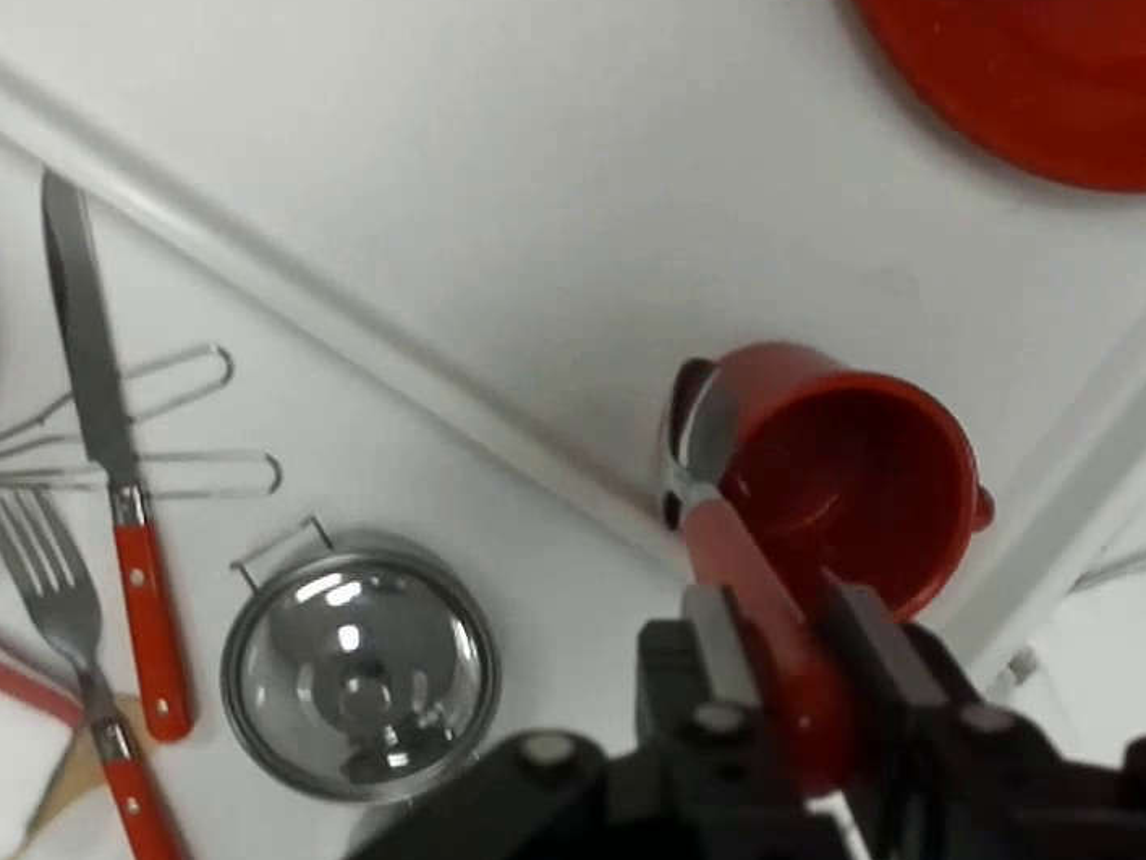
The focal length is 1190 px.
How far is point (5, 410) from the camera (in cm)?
40.4
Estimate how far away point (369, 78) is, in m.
0.384
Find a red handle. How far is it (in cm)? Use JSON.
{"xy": [149, 616], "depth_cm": 42.1}
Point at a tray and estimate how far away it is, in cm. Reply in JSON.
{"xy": [552, 170], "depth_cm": 40.1}
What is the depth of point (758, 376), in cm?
38.5
